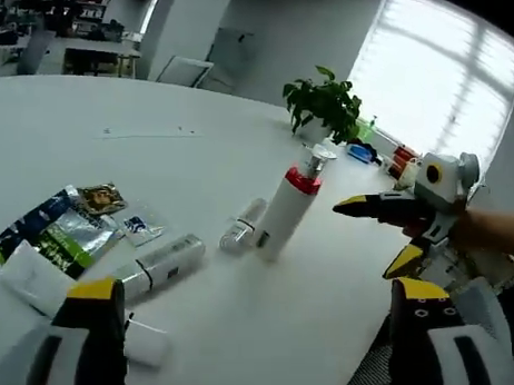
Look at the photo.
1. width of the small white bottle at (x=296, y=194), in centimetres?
4.1
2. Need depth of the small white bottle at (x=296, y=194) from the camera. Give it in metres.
0.263
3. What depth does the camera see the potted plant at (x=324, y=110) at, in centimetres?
90.9
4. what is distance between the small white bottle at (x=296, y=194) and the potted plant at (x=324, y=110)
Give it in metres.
0.744
